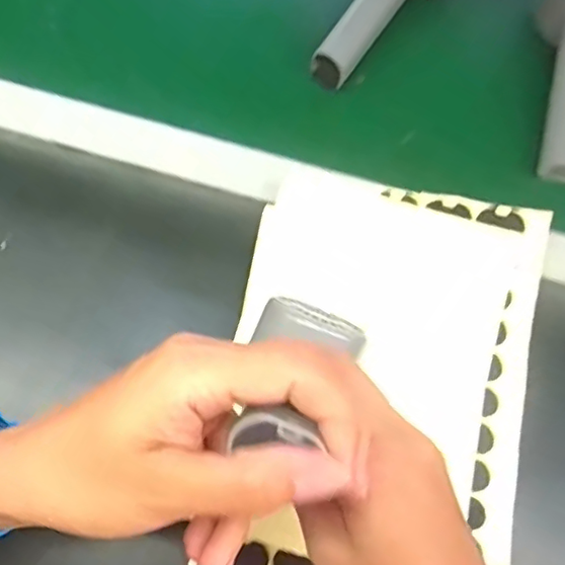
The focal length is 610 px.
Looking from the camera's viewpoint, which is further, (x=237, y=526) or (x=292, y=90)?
(x=292, y=90)

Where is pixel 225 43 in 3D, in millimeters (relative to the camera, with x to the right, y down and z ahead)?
(-42, -164, 450)

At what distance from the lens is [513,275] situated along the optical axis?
392mm

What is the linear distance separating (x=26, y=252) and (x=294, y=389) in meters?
0.271

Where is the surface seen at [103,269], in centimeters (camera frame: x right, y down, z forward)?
(-11.7, -0.8, 39.5)

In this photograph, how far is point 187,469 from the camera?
0.177m

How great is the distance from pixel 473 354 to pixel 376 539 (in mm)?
196

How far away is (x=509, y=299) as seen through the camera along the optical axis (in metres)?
0.390

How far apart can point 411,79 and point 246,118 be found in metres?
0.122

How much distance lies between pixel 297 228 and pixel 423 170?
0.487 feet

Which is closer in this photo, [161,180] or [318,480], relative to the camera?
[318,480]

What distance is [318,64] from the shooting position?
17.05 inches

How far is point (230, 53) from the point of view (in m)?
0.453

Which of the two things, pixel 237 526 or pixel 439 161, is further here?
pixel 439 161

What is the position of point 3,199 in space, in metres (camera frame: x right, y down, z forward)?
(-0.182, -0.053, 0.392)

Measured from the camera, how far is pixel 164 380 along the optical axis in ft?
0.600

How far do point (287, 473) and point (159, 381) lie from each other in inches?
1.88

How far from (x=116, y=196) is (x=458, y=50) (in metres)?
0.269

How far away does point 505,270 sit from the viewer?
39.3 centimetres

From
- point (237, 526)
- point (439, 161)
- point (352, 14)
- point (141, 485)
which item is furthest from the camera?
point (439, 161)

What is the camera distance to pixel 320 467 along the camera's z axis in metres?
0.180

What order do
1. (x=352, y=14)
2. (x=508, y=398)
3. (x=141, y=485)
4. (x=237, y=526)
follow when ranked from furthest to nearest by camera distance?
(x=352, y=14) → (x=508, y=398) → (x=237, y=526) → (x=141, y=485)

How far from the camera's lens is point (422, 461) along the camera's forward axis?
22.3cm
